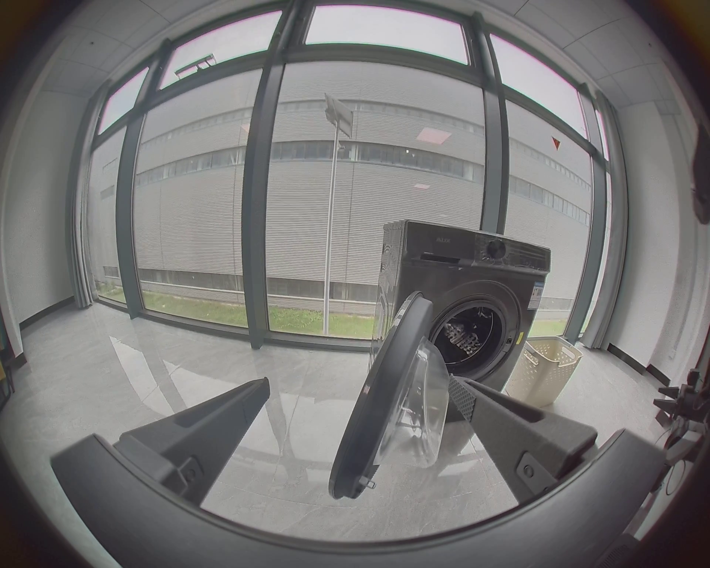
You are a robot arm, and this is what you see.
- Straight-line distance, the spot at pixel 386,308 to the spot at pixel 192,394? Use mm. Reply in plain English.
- Going straight from the spot at pixel 386,308 to the spot at pixel 192,394 covers 1044 millimetres.
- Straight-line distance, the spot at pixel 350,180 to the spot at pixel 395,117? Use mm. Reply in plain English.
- Going straight from the spot at pixel 350,180 to the spot at pixel 395,117 covers 503 millimetres.
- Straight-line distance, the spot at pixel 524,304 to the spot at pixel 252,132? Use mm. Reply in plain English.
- Going straight from the spot at pixel 524,304 to the spot at pixel 252,132 covers 1507 millimetres.
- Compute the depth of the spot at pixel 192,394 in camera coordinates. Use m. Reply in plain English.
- In this image, the depth of the spot at pixel 192,394 is roughly 0.702 metres.
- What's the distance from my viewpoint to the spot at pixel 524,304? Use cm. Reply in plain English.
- From the viewpoint of this photo, the spot at pixel 524,304 is 54.4 centimetres away.
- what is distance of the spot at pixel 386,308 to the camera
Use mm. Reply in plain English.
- The distance from the camera to the spot at pixel 386,308 is 641 millimetres.
